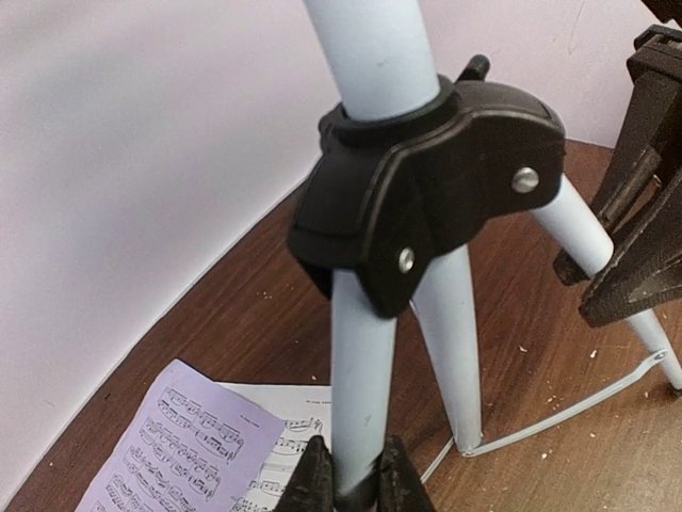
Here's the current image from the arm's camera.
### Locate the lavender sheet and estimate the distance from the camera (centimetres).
[181, 453], 32.9 centimeters

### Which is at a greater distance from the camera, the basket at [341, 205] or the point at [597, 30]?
This photo doesn't show any basket.

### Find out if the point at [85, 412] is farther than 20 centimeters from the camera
Yes

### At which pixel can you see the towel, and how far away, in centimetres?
The camera can't see the towel from here.

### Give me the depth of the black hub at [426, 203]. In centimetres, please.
6.2 centimeters

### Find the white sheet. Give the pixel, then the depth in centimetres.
[292, 403], 33.9 centimeters

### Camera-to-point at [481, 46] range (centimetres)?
53.3 centimeters

